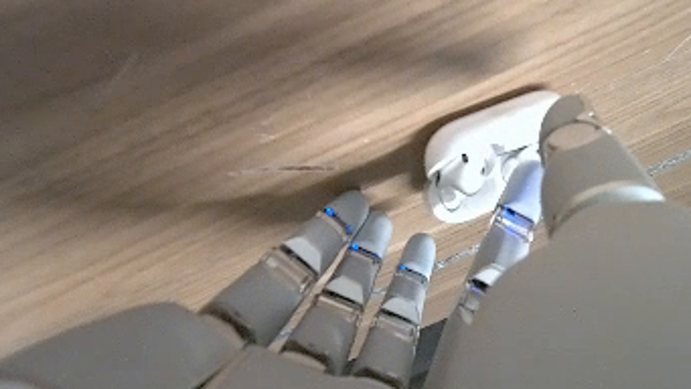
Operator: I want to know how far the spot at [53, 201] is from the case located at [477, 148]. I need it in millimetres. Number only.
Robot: 126
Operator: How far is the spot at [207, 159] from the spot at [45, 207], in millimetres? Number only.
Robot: 43
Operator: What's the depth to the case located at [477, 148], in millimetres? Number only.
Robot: 155
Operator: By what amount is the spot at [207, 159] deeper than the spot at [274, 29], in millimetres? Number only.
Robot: 28
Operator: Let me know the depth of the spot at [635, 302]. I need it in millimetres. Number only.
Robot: 54
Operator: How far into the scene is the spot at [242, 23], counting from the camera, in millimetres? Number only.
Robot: 106
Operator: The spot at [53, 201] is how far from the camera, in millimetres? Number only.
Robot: 134
